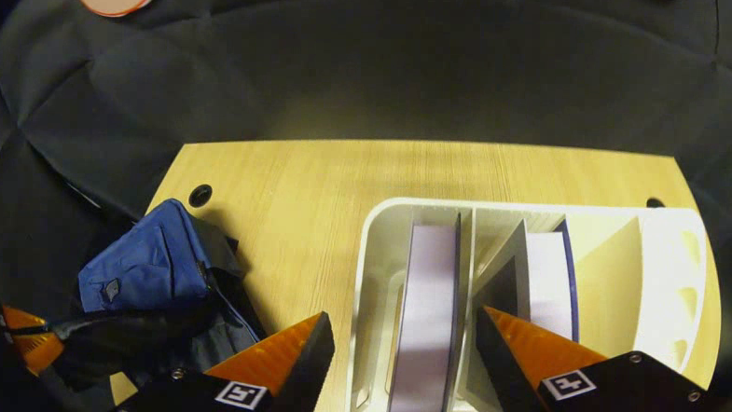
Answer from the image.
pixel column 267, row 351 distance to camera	10.8 centimetres
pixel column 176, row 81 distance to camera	37.5 centimetres
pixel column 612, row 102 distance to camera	29.2 centimetres
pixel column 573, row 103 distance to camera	32.3 centimetres
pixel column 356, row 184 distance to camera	47.1 centimetres
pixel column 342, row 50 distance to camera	30.6 centimetres
